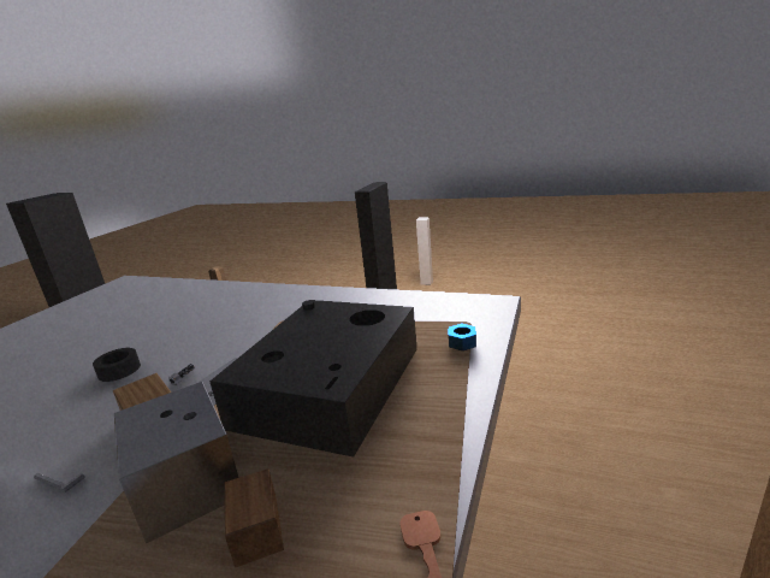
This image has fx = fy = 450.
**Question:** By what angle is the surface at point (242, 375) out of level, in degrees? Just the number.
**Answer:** 0

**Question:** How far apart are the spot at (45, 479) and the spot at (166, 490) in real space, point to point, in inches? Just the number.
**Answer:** 6

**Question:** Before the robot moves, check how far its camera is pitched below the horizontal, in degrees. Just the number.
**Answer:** 22

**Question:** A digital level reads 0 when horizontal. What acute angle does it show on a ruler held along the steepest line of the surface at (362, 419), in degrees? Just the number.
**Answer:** 90

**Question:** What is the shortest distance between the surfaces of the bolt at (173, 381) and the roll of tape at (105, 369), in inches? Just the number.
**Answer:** 3

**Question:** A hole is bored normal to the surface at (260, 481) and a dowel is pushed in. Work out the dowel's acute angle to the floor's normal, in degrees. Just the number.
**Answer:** 0

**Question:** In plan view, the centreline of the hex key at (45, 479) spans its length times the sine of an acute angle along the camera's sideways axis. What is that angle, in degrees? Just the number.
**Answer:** 64

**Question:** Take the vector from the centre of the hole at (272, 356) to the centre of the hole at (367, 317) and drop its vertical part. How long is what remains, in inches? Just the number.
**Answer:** 4

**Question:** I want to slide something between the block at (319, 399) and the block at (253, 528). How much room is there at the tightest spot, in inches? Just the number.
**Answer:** 2

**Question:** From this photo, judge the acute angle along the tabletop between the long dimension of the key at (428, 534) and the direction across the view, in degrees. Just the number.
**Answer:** 80

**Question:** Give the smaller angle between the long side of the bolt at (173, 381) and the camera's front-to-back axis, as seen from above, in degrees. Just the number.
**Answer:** 24

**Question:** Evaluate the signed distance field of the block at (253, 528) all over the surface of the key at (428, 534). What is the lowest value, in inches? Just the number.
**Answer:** 3

